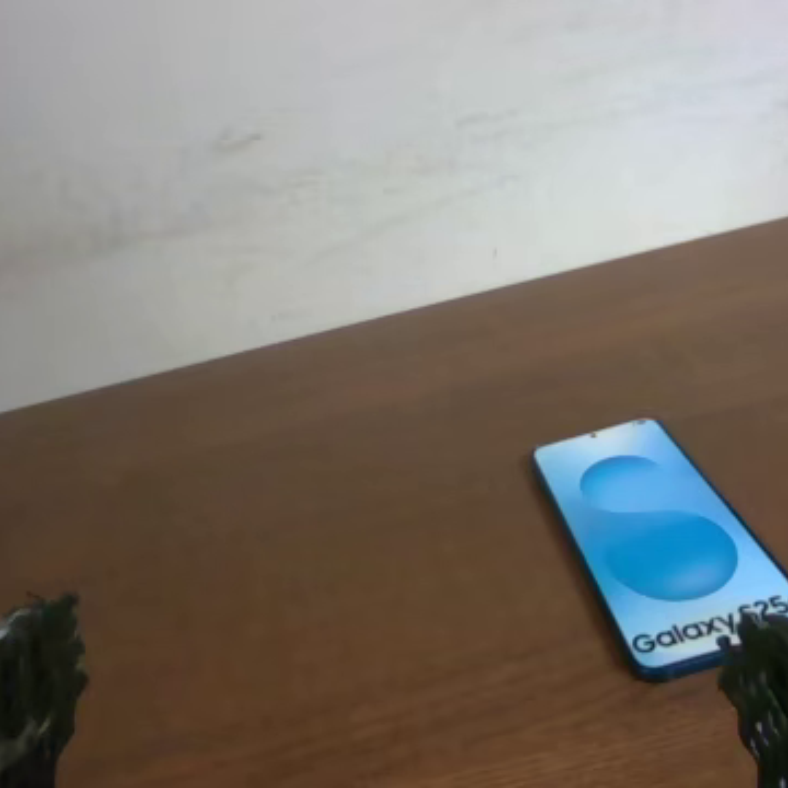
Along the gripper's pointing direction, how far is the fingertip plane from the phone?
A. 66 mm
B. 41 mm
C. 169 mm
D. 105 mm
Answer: C
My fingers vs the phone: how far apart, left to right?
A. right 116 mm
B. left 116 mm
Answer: A
